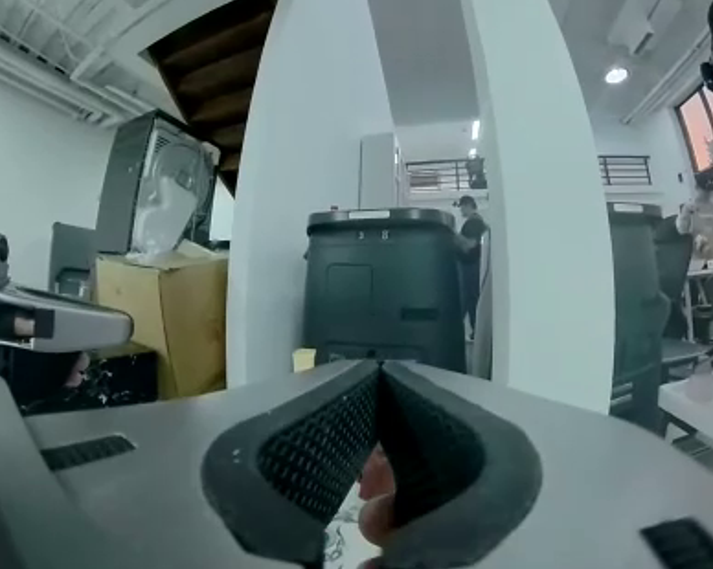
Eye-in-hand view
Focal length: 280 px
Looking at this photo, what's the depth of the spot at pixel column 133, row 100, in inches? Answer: 73.6
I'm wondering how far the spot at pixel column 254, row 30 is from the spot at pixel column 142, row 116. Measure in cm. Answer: 91.4
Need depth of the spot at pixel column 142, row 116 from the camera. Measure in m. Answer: 1.254
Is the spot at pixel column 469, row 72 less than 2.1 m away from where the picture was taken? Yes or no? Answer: no
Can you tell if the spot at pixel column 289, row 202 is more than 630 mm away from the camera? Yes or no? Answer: yes
